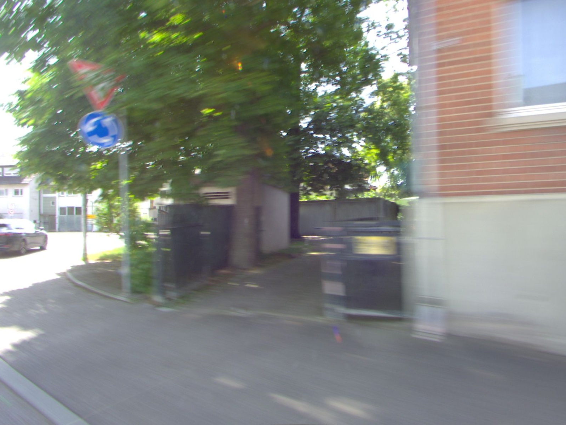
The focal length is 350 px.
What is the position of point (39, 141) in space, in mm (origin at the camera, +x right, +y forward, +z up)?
(-5245, 7775, 1465)

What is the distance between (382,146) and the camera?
19.1m

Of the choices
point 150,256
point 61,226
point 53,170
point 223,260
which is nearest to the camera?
point 150,256

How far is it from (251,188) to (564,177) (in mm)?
5797

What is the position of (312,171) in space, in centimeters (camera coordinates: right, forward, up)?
(162, 1899, 215)

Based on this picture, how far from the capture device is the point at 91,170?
10.6 m

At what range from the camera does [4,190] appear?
48218mm

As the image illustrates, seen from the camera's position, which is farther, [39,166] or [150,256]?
[39,166]

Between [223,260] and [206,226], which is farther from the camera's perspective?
[223,260]

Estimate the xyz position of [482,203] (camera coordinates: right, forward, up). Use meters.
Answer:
(2.16, 3.67, 0.10)

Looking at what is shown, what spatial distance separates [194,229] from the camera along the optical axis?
6.53m

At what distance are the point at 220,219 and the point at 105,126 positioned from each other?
283cm

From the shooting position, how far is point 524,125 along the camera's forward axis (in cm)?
355

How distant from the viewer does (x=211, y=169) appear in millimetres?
6965

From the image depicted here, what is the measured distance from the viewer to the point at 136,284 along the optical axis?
6430 millimetres

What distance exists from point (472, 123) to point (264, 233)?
7936mm

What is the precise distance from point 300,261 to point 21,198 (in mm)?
52112

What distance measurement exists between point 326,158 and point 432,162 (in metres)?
11.3

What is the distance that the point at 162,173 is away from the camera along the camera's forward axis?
7.75 m

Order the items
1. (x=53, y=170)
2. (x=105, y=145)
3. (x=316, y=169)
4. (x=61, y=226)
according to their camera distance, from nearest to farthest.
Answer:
(x=105, y=145), (x=53, y=170), (x=316, y=169), (x=61, y=226)

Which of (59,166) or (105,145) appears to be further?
(59,166)

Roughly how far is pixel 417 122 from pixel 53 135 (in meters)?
6.38

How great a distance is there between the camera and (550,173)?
3518mm
